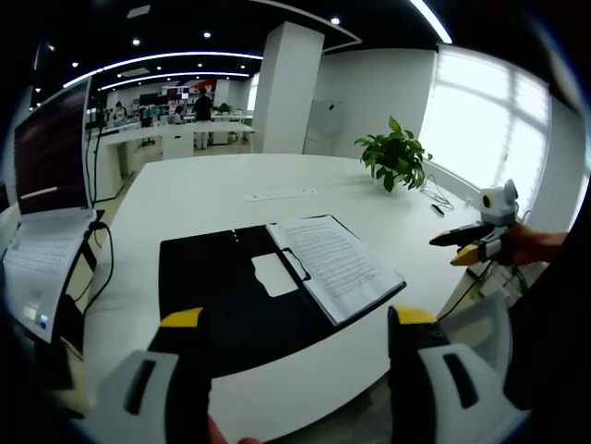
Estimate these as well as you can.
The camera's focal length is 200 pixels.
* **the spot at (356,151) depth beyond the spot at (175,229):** 249.1 cm
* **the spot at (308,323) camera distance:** 28.8 cm
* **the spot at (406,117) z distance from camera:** 207.7 cm
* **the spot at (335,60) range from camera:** 271.8 cm
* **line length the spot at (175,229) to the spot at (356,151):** 302.9 cm
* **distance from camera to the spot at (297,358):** 23.3 cm
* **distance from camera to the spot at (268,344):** 24.6 cm
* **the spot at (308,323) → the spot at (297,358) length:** 6.7 cm
